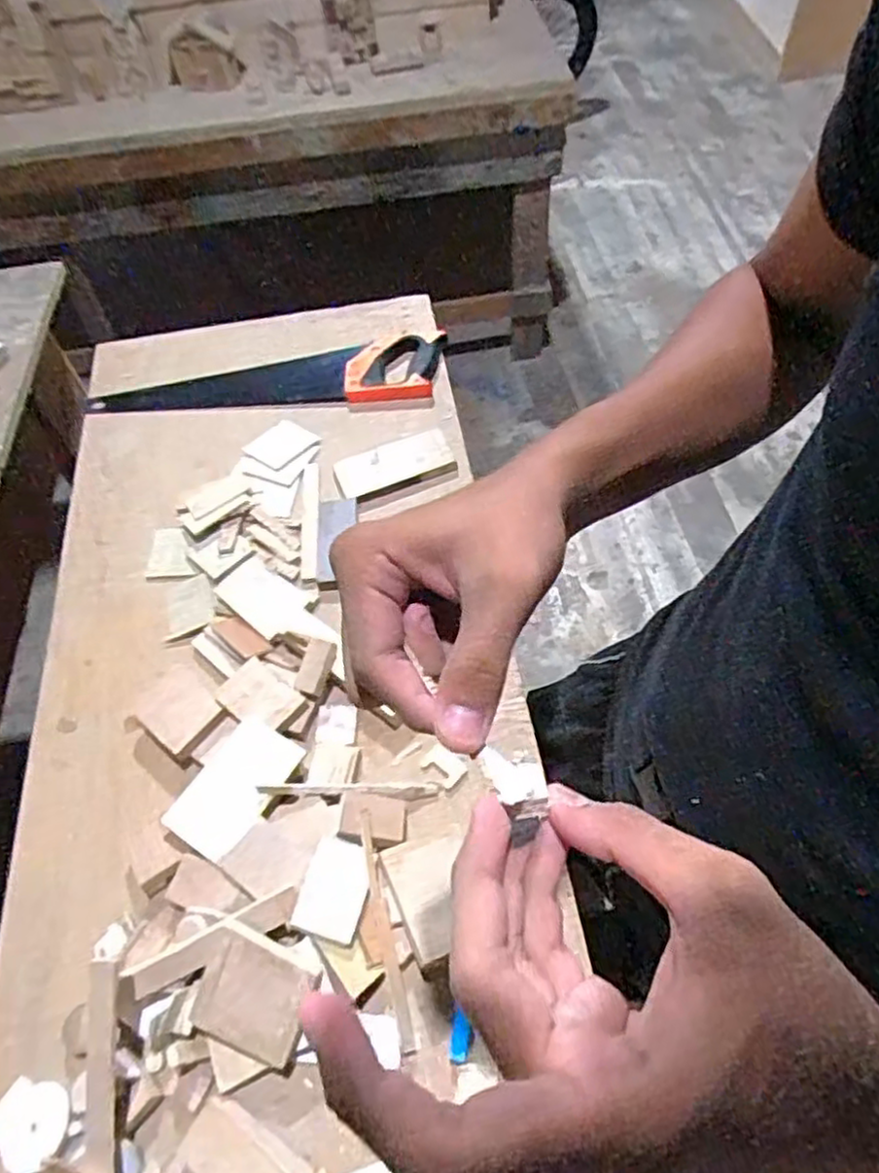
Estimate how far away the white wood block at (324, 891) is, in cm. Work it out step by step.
Opposite edges: (348, 841), (318, 938)
Real size ~ 8.9 cm
Size in pixels = sqrt((348 - 318)**2 + (938 - 841)**2) = 102 px
Focal length ~ 710 px
Depth = focal length * real size / size in pixels = 710 * 8.9 / 102 = 62.0 cm
